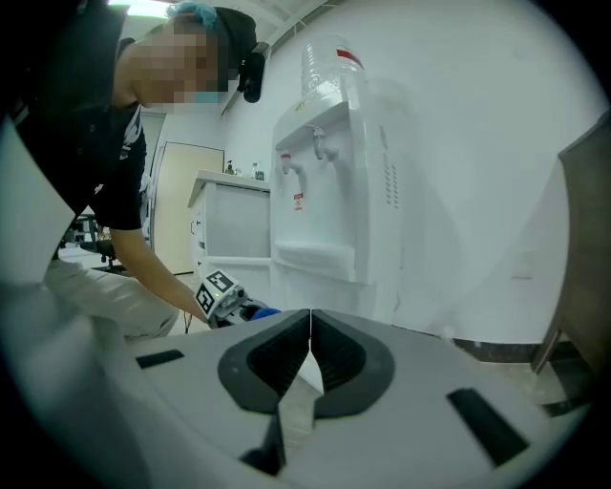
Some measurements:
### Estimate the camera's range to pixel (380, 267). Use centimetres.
roughly 24.0 cm

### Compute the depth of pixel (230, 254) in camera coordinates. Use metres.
roughly 0.745 m

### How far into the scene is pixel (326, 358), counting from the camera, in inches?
roughly 3.1 in

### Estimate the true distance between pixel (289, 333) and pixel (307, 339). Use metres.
roughly 0.027 m

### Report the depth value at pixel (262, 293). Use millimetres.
roughly 487 mm

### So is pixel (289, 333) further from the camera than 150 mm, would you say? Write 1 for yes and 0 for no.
0

